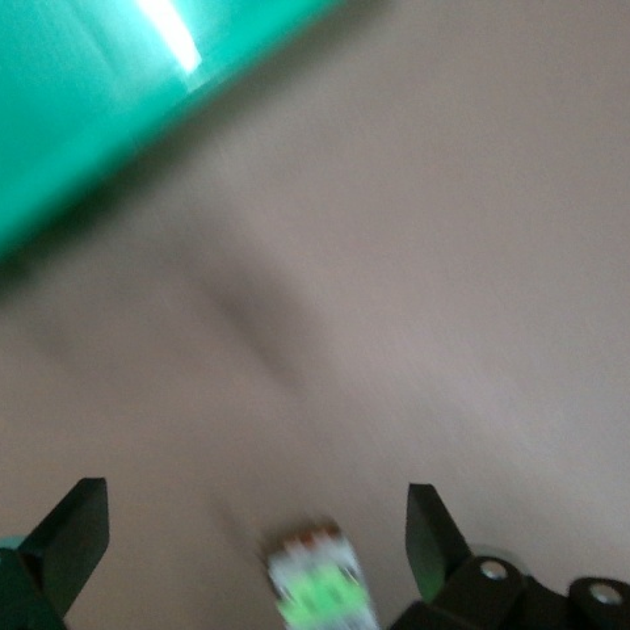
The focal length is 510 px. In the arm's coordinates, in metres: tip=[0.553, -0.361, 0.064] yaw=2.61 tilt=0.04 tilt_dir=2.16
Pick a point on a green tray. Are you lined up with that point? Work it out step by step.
Green tray: pixel (4, 104)
Going straight down, the gripper lands at: (262, 441)
Gap right in the picture ≈ -0.101 m
Gap up in the picture ≈ 0.147 m
Picture right, in the arm's axes = (cos(yaw), sin(yaw)) = (cos(2.61), sin(2.61)) = (-0.862, 0.507)
Picture up, in the arm's axes = (-sin(yaw), cos(yaw)) = (-0.507, -0.862)
Move = gap right × picture right + gap up × picture up = -0.101 × (-0.862, 0.507) + 0.147 × (-0.507, -0.862) = (0.013, -0.178) m
Target = tip + move = (0.553, -0.361) + (0.013, -0.178) = (0.566, -0.539) m
Length of the move = √(0.013² + (-0.178)²) = 0.178 m
Lined up (within 0.02 m)? 0.178 ≥ 0.02, so no
